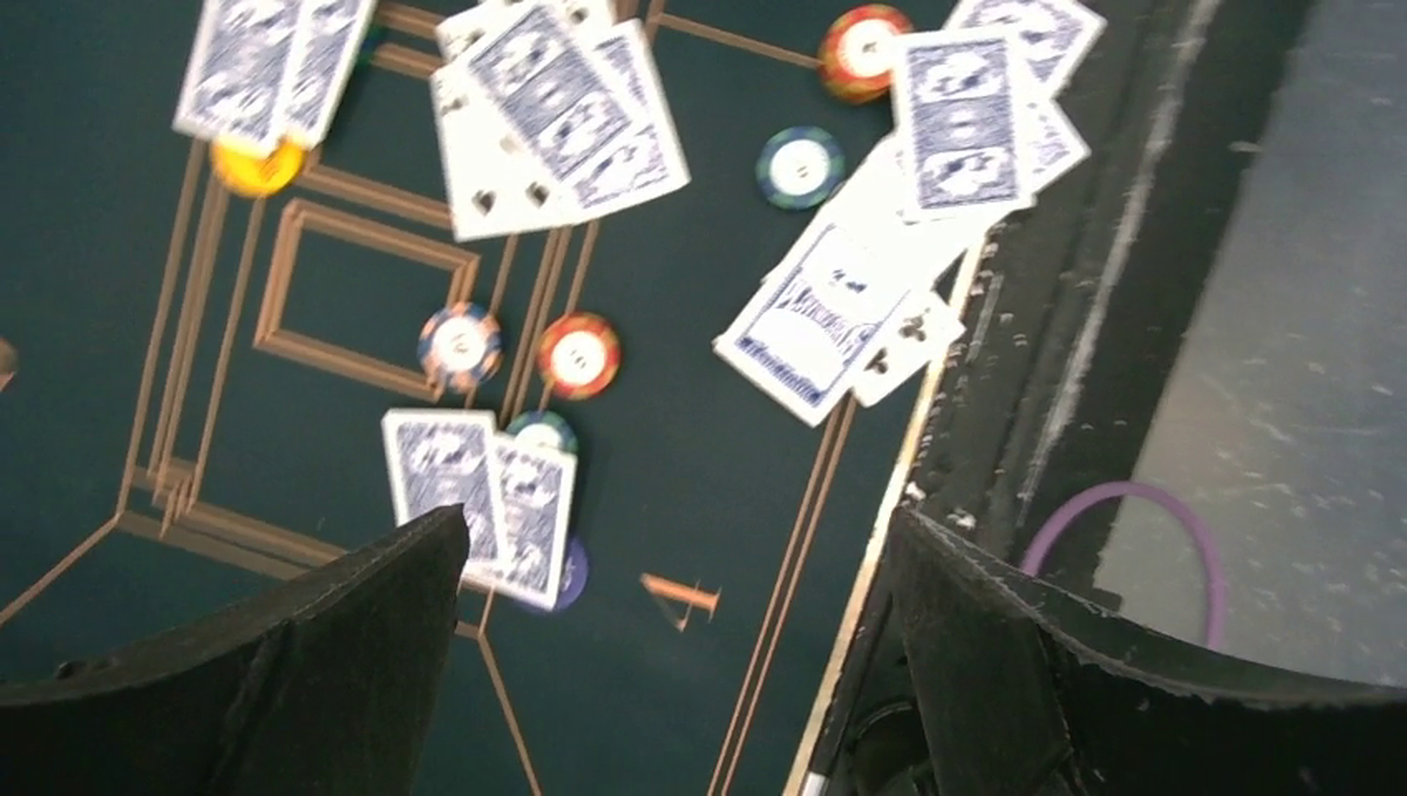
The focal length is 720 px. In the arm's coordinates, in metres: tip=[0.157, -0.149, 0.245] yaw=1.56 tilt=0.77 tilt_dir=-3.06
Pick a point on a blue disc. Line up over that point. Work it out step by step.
Blue disc: at (569, 576)
Where the gripper would land: (730, 419)
Gap right in the picture ~ -0.086 m
Gap up in the picture ~ -0.086 m
Picture right, in the arm's axes = (cos(yaw), sin(yaw)) = (cos(1.56), sin(1.56)) = (0.011, 1.000)
Picture up, in the arm's axes = (-sin(yaw), cos(yaw)) = (-1.000, 0.011)
Move = gap right * picture right + gap up * picture up = -0.086 * (0.011, 1.000) + (-0.086) * (-1.000, 0.011) = (0.085, -0.087) m
Goal = tip + move = (0.157, -0.149) + (0.085, -0.087) = (0.242, -0.236) m
Distance to move = sqrt(0.085**2 + (-0.087)**2) = 0.122 m
Already lined up (within 0.02 m)? 0.122 >= 0.02, so no
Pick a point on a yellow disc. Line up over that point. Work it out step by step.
Yellow disc: at (258, 163)
Where the gripper would land: (730, 419)
Gap right in the picture ~ -0.251 m
Gap up in the picture ~ 0.133 m
Picture right, in the arm's axes = (cos(yaw), sin(yaw)) = (cos(1.56), sin(1.56)) = (0.011, 1.000)
Picture up, in the arm's axes = (-sin(yaw), cos(yaw)) = (-1.000, 0.011)
Move = gap right * picture right + gap up * picture up = -0.251 * (0.011, 1.000) + 0.133 * (-1.000, 0.011) = (-0.136, -0.250) m
Goal = tip + move = (0.157, -0.149) + (-0.136, -0.250) = (0.021, -0.399) m
Distance to move = sqrt((-0.136)**2 + (-0.250)**2) = 0.285 m
Already lined up (within 0.02 m)? 0.285 >= 0.02, so no
